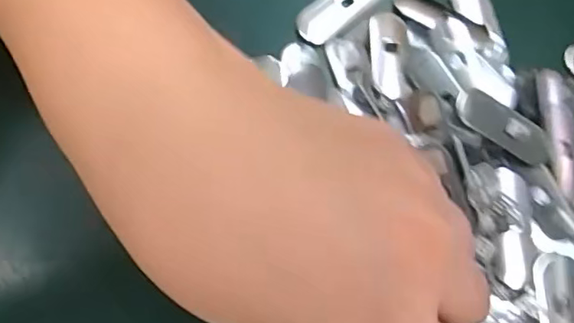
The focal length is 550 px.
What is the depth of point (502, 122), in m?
0.254
